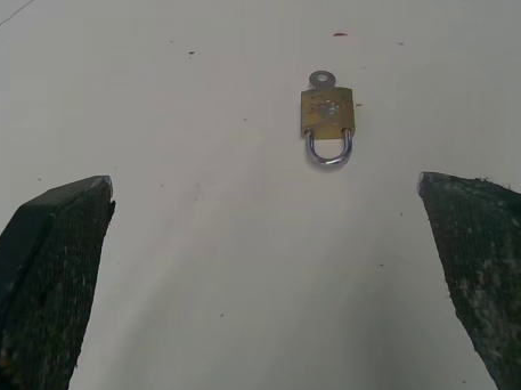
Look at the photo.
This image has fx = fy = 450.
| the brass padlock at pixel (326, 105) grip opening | 0.02 m |
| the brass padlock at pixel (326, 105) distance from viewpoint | 0.19 m |
